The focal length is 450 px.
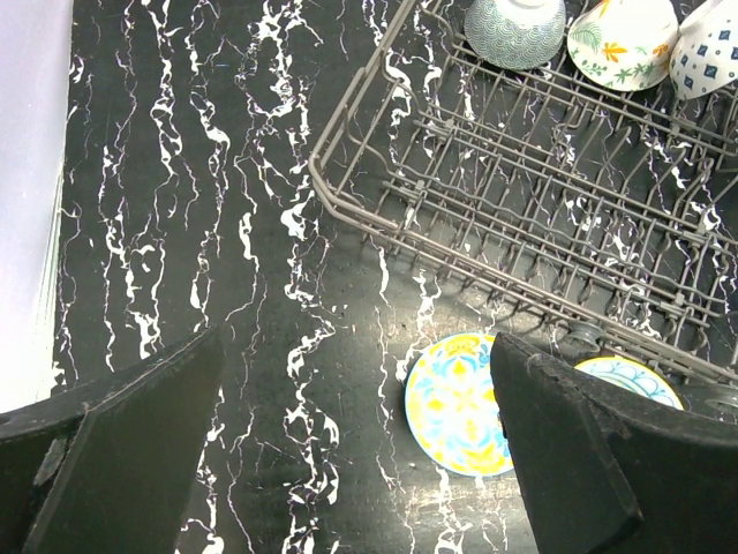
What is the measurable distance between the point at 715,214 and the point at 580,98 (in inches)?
7.57

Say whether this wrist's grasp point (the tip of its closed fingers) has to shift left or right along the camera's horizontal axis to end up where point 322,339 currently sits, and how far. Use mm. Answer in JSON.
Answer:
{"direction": "left", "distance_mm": 37}

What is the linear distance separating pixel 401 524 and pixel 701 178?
484 mm

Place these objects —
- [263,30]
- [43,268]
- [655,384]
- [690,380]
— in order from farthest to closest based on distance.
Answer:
[263,30]
[43,268]
[690,380]
[655,384]

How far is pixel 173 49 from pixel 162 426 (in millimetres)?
572

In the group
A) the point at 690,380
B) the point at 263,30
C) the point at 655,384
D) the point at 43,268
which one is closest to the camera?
the point at 655,384

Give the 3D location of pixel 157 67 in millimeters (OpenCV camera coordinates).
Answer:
(-244, -255, 537)

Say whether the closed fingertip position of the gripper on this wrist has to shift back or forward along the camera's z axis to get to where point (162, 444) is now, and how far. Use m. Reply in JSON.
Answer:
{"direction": "back", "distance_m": 0.048}

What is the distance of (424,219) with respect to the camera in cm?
48.5

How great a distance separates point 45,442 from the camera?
2.46 inches

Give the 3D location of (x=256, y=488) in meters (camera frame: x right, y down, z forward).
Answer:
(-0.098, 0.196, 0.423)

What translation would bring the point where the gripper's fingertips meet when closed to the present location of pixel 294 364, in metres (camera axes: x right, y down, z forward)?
(-0.064, 0.064, 0.301)

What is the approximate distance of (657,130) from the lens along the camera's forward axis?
1.662ft

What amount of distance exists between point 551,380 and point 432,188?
1.346 ft

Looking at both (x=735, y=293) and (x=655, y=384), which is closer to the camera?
(x=655, y=384)

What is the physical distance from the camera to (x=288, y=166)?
503 mm

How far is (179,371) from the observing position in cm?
11.0

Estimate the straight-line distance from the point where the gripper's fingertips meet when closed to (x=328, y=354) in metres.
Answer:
0.309

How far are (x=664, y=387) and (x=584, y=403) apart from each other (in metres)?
0.381

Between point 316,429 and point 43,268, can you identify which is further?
point 43,268

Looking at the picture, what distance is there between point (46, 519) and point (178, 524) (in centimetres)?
5.5

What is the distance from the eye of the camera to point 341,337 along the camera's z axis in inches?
17.95

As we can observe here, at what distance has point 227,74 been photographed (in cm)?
53.3

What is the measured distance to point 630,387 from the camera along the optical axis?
40.1 centimetres

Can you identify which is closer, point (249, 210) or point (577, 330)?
point (577, 330)

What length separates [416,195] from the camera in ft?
1.605

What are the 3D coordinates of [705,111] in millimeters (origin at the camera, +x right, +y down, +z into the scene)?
(394, -193, 510)
